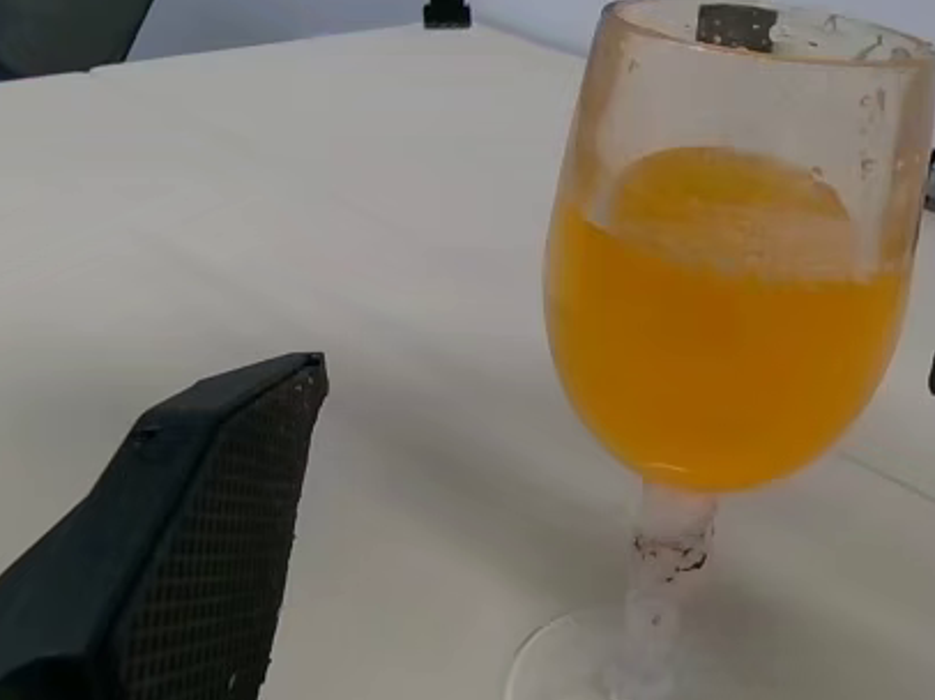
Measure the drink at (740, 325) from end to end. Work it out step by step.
Actual size: about 6.6 cm
Edges: (547, 287), (890, 355)
Size in pixels = sqrt((890 - 547)^2 + (355 - 287)^2) = 350 px
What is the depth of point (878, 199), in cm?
15.0
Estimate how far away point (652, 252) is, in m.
0.154
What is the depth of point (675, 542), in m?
0.201
